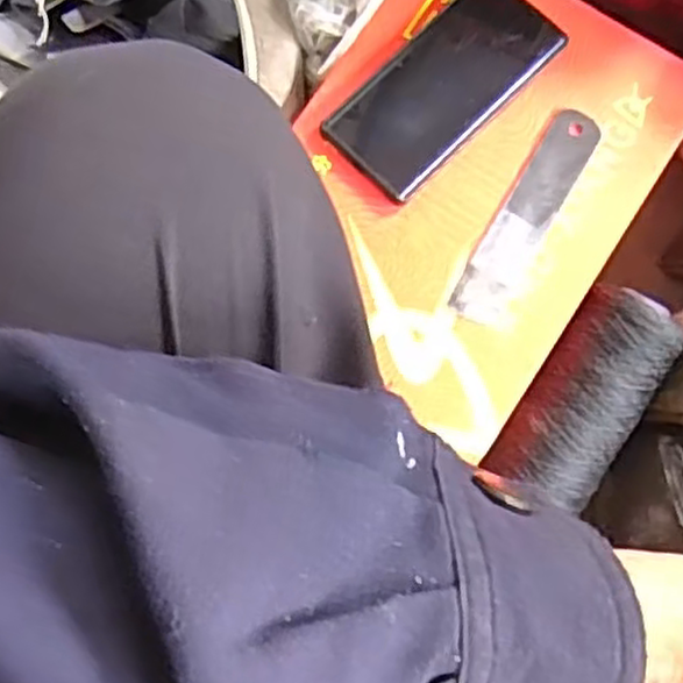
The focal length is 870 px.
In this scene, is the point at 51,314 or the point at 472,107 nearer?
the point at 51,314

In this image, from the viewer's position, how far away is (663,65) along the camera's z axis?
0.57 m

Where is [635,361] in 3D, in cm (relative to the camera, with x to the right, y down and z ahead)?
(18.4, 1.2, 55.7)

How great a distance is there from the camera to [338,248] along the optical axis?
12.14 inches

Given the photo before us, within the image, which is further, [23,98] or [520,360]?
[520,360]

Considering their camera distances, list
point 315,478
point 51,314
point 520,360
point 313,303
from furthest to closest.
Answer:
point 520,360 > point 313,303 > point 51,314 > point 315,478

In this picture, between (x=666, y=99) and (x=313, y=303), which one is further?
(x=666, y=99)

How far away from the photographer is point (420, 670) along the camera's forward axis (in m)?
0.21

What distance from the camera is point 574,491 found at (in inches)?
22.70

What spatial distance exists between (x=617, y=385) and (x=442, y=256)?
138 mm

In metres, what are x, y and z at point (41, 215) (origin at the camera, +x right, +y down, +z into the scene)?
(-0.086, -0.036, 0.242)

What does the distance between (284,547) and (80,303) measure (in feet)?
0.32

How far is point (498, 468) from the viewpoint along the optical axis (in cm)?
57.5

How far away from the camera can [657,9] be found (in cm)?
60.5

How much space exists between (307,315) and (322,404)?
2.74 inches

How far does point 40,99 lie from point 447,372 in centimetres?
32.7

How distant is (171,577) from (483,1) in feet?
1.61

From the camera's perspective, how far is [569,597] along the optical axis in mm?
228

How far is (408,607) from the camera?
0.702 feet

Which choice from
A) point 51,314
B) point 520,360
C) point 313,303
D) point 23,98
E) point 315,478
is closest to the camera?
point 315,478

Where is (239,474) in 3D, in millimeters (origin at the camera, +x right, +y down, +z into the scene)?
(-23, 30, 193)

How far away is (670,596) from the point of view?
24.5 centimetres

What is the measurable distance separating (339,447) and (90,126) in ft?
0.41
